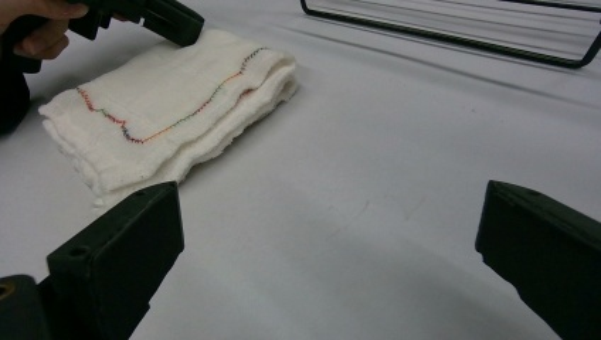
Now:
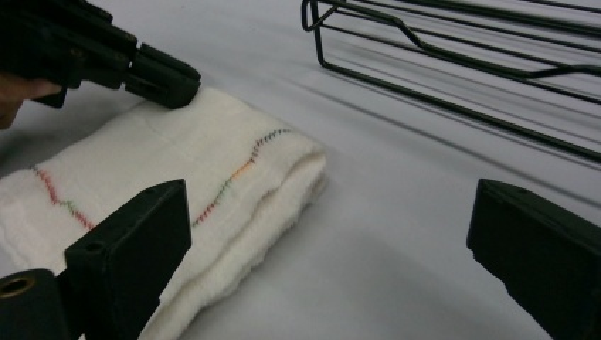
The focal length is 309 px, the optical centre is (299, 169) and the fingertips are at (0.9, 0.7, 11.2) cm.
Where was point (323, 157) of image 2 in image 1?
[294, 64]
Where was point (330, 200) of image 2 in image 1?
[301, 99]
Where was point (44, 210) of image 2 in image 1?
[85, 115]
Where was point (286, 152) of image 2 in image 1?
[265, 62]
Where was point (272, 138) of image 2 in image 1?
[256, 54]
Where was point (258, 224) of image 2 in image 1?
[240, 108]
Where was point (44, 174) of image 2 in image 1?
[84, 92]
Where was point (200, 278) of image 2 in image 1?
[194, 143]
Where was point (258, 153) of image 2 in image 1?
[246, 67]
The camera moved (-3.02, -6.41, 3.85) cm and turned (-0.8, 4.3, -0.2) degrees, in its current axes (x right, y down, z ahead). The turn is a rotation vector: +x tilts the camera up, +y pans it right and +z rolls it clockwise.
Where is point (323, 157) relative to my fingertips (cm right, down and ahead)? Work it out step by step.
Match in image 1: (294, 64)
Lens distortion: small
Without the rotation = (294, 64) rotated by (0.8, -4.3, 0.2) degrees = (271, 59)
Disparity in y = 59 - 157 = -98 px
Pixels from centre = 59 - 169 = -110 px
Depth = (focal length * move down - pixels from centre * move ahead) / disparity = (309 * (-6.41) - (-110) * 3.85) / (-98) = (-1980.69 - (-423.5)) / (-98) = -1557.19 / (-98) = 15.9 cm
Right of the camera = (x - centre x) * depth / focal length = (323 - 299) * 15.9 / 309 = 1.2 cm
Down from the camera = (y - centre y) * depth / focal length = (157 - 169) * 15.9 / 309 = -0.6 cm
Offset = (right, down, depth) - fingertips = (1.2, -0.6, 15.9) - (0.9, 0.7, 11.2) = (0.3, -1.3, 4.7) cm
Between the fingers? no
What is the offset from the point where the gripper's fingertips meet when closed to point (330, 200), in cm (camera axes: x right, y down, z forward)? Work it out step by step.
Match in image 1: (301, 99)
Lens distortion: small
Without the rotation = (301, 99) rotated by (0.8, -4.3, 0.2) degrees = (278, 94)
Disparity in y = 94 - 200 = -106 px
Pixels from centre = 94 - 169 = -75 px
Depth = (focal length * move down - pixels from centre * move ahead) / disparity = (309 * (-6.41) - (-75) * 3.85) / (-106) = (-1980.69 - (-288.75)) / (-106) = -1691.94 / (-106) = 16.0 cm
Right of the camera = (x - centre x) * depth / focal length = (330 - 299) * 16.0 / 309 = 1.6 cm
Down from the camera = (y - centre y) * depth / focal length = (200 - 169) * 16.0 / 309 = 1.6 cm
Offset = (right, down, depth) - fingertips = (1.6, 1.6, 16.0) - (0.9, 0.7, 11.2) = (0.7, 0.9, 4.8) cm
Between the fingers? no
